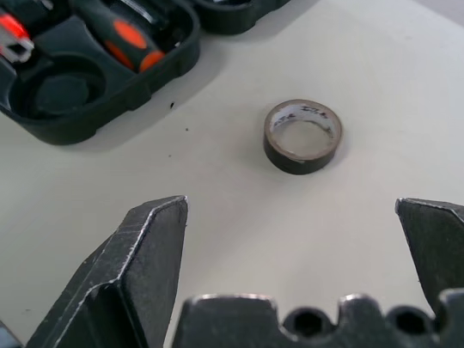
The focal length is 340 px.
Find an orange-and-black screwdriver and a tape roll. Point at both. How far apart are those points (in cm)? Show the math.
Orange-and-black screwdriver: at (125, 39), depth ≈ 23.3 cm
Tape roll: at (296, 109), depth ≈ 22.0 cm
Gap in the image plane ≈ 12.8 cm
Depth gap = 23.3 - 22.0 = 1.3 cm
Distance = √(gap in the image plane² + depth gap²) = √(12.8² + 1.3²) = 12.9 cm
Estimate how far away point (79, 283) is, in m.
0.058
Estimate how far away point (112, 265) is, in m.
0.061
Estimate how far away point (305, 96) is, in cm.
23.8
